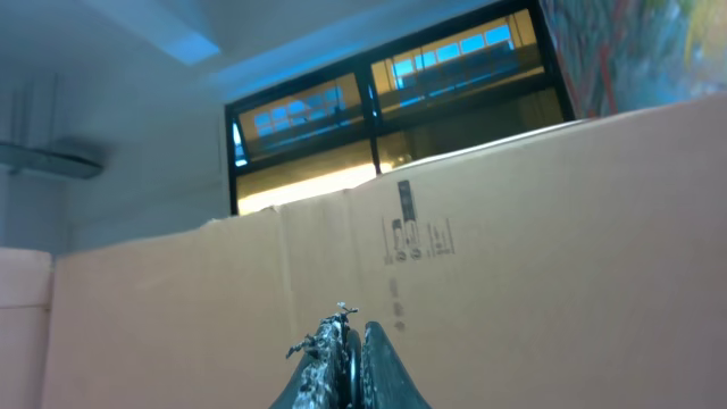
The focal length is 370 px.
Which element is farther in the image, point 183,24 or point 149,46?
point 149,46

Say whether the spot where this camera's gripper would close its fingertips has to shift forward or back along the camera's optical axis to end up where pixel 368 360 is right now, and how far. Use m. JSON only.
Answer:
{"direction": "back", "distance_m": 0.025}

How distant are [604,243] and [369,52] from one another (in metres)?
2.72

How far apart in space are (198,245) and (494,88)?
2.34 metres

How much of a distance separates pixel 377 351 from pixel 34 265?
1.29 m

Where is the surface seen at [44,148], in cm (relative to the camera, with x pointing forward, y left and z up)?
(342.9, 296.7, 51.1)

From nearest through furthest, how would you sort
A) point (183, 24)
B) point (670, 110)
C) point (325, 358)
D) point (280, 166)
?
point (325, 358), point (670, 110), point (183, 24), point (280, 166)

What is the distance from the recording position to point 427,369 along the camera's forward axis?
0.54 m

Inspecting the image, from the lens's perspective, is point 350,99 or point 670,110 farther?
point 350,99

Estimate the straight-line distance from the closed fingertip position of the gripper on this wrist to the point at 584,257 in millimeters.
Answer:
487

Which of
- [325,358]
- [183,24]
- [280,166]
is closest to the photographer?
[325,358]

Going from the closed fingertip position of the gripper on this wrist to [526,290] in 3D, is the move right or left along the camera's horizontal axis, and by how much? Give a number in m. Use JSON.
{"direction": "right", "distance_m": 0.227}

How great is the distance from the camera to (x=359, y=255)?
612 millimetres

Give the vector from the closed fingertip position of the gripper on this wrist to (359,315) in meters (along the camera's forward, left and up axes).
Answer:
(0.500, 0.001, -0.147)

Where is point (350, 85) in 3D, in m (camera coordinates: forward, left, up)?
(2.917, 0.079, 0.926)

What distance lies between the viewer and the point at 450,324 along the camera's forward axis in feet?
1.76

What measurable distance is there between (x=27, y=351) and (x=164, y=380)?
0.48 meters

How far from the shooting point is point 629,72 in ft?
4.50

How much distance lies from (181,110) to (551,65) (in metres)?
3.00

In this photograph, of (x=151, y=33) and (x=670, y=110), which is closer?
(x=670, y=110)

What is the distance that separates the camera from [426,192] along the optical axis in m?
0.58

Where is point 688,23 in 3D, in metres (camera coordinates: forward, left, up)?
(0.979, -0.879, 0.480)

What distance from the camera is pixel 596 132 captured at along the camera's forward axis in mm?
498

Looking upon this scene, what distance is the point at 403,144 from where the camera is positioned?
2.71 metres

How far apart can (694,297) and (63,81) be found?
434.3 centimetres

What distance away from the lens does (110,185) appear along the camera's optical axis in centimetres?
353.8

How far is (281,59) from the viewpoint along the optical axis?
2.92m
